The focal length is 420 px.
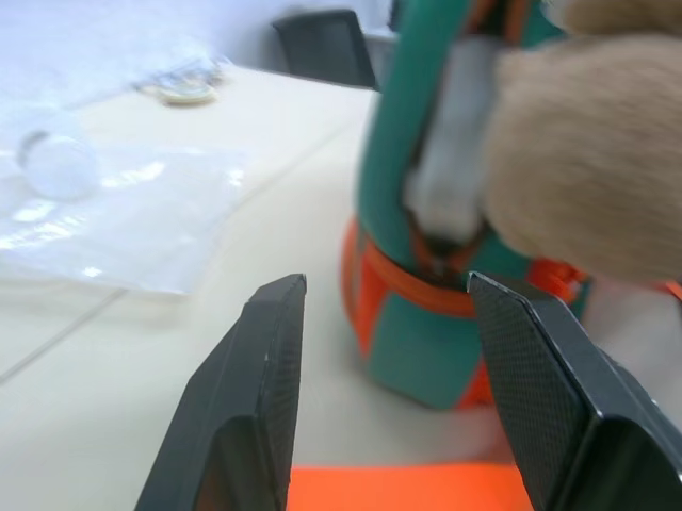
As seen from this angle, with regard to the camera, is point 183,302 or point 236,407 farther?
point 183,302

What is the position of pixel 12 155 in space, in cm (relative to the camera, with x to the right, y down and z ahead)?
(-34.3, -10.6, 43.3)

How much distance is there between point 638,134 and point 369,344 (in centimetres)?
16.8

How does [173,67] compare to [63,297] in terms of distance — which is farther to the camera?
[173,67]

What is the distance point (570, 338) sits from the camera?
66 millimetres

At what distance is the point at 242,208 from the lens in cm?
44.5

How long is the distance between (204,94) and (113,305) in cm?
53.6

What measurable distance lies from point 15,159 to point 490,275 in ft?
1.672

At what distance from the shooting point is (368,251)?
0.661 feet

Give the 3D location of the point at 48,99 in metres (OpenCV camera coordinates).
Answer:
(-0.486, -0.263, 0.689)

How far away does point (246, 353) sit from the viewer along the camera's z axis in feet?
0.219

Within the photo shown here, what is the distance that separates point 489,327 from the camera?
0.091m

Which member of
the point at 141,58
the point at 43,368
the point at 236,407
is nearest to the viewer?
the point at 236,407

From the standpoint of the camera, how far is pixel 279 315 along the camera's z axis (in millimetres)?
75

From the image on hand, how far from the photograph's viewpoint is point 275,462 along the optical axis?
64mm

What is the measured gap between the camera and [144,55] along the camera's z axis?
79.4 cm

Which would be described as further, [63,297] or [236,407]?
[63,297]

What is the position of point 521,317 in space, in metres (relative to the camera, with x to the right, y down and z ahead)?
(0.031, 0.011, 0.073)

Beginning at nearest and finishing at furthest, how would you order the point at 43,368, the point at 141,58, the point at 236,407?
1. the point at 236,407
2. the point at 43,368
3. the point at 141,58

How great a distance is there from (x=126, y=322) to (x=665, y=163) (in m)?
0.340

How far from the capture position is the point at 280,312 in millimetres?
76

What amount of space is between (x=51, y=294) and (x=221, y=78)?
62.6 cm

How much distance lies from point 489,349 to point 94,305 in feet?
1.093
